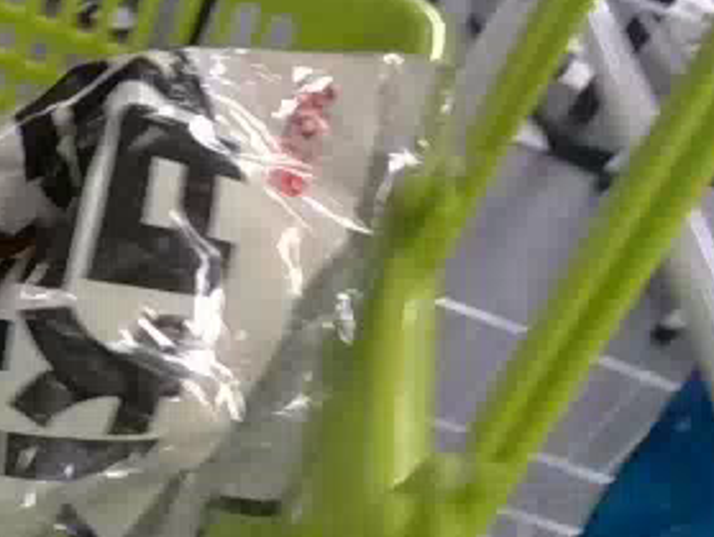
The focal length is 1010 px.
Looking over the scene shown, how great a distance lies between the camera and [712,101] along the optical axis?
4.71 inches

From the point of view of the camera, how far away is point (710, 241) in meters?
0.224

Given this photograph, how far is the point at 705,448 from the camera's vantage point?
371 millimetres

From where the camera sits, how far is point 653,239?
4.94 inches

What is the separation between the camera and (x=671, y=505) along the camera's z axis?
0.378m

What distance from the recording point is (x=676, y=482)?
1.249 feet
